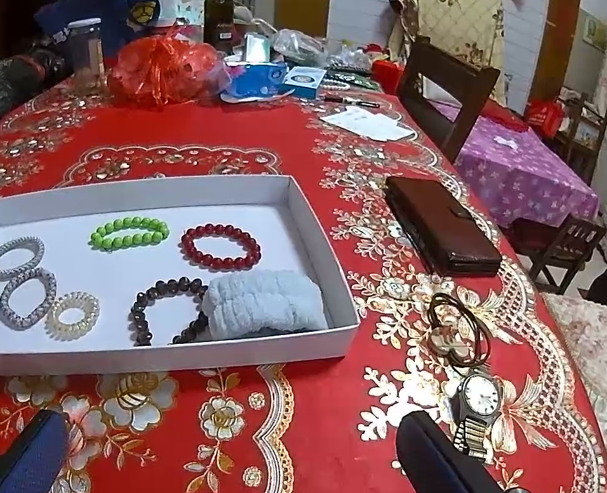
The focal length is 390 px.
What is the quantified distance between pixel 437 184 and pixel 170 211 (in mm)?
337

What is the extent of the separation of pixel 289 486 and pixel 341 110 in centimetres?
70.1

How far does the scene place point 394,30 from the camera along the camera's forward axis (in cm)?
248.1

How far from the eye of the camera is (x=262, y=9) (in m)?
2.38

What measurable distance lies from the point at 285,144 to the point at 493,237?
0.32 metres

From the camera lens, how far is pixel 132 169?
46.0 centimetres

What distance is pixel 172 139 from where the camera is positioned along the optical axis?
1.775 ft

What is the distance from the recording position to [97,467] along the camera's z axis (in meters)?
0.18

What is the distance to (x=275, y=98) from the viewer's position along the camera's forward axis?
0.73 meters

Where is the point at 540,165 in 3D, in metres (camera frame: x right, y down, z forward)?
(1.350, -0.494, 1.887)

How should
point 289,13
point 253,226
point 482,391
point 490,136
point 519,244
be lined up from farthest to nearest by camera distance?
1. point 289,13
2. point 490,136
3. point 519,244
4. point 253,226
5. point 482,391

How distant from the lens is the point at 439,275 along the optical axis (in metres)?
0.37

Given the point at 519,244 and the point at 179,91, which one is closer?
the point at 179,91

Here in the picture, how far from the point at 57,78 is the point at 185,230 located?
1.00 meters

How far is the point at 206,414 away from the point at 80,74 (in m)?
0.80

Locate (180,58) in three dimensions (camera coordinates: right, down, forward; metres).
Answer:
(-0.220, -0.379, 0.681)

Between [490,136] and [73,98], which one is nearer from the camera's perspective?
[73,98]

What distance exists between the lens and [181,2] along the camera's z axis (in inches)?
36.20

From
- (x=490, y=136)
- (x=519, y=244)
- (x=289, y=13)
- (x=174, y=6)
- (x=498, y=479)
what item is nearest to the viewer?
(x=498, y=479)

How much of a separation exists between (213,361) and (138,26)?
88.2 centimetres

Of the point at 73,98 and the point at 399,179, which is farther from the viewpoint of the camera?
the point at 73,98

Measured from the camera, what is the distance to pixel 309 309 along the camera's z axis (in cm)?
25.1

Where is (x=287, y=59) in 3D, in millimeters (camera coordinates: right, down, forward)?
(-21, -497, 960)
